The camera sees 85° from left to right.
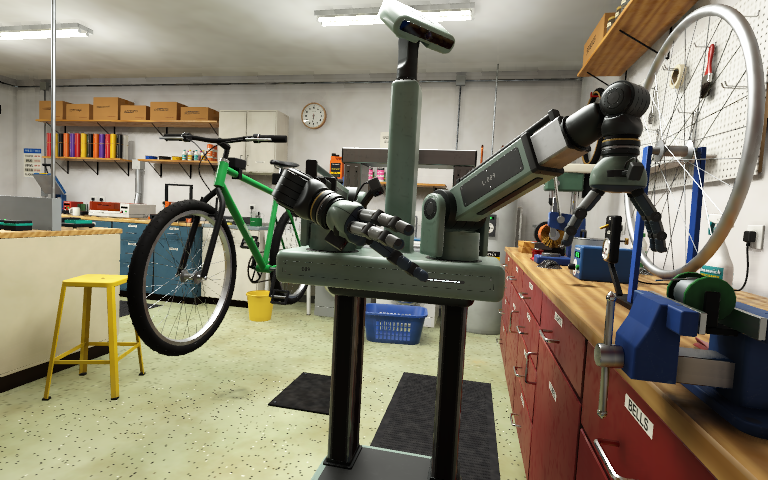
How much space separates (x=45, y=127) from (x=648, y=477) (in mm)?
7357

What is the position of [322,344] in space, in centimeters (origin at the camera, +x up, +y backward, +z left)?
(-87.0, -349.3, 51.2)

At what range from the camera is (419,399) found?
2538 mm

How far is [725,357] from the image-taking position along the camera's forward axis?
0.507 m

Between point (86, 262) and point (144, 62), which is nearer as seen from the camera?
point (86, 262)

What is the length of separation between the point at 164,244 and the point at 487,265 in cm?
443.4

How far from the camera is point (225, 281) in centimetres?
205.1

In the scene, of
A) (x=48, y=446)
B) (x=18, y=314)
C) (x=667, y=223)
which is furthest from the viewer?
(x=18, y=314)

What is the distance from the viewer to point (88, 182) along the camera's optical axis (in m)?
5.607

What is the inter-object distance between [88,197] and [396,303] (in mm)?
4486

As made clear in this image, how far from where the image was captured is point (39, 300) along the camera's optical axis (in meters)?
2.520

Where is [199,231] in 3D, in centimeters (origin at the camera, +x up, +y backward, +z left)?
(9.3, -457.6, 201.3)

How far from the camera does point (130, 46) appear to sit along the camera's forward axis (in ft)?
14.084

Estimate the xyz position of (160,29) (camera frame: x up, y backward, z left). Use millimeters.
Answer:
(1921, -3829, 2040)

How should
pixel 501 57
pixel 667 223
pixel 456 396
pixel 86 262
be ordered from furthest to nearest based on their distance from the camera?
pixel 501 57, pixel 86 262, pixel 667 223, pixel 456 396

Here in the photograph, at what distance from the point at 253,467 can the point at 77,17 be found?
4.064 m

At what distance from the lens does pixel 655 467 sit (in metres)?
0.572

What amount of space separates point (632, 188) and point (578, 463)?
2.063 feet

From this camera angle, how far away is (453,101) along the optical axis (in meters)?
4.556

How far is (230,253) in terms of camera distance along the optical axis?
205.0cm

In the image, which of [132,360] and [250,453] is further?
[132,360]

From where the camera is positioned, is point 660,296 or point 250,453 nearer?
point 660,296

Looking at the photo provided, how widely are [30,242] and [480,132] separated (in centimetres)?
390.5
